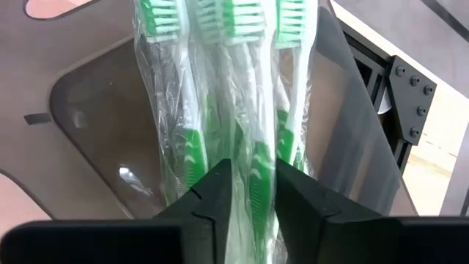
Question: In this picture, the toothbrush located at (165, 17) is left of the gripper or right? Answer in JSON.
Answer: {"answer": "left"}

